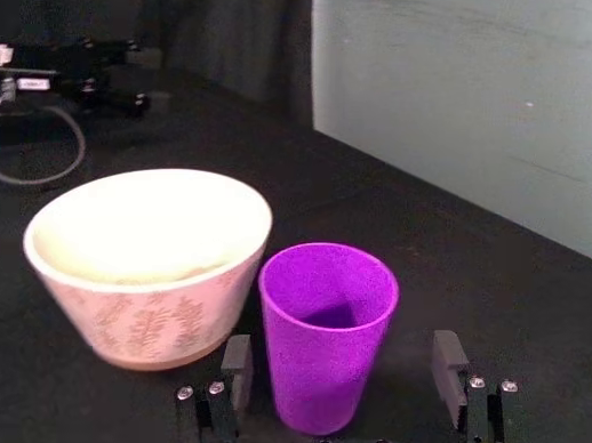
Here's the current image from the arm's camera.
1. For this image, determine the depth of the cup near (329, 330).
Approx. 0.180 metres
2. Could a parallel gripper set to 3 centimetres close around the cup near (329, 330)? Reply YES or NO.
NO
